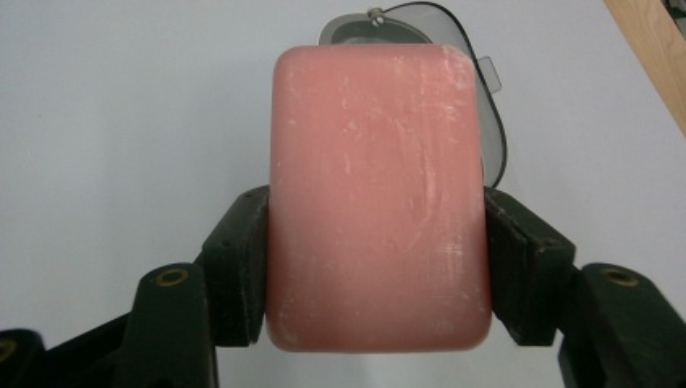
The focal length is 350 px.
distance camera the pink soap bar at [377, 201]

8.4 centimetres

Which has the larger depth value, the surface at [615, 186] or the surface at [351, 366]?

the surface at [615, 186]

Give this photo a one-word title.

Grasped

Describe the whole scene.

A dark two-fingered gripper holds a pink, rounded rectangular block that looks like a bar of soap, with pale scuffs on its face. Behind it, a grey object with a dark curved edge is partly hidden on a plain white surface. A strip of light wood shows in the top right corner.

Along the optical axis, what's the offset from the surface at [26, 270] to the surface at [565, 28]?

8.8 centimetres

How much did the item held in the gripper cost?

The photo doesn't show what it cost, so I can't tell.

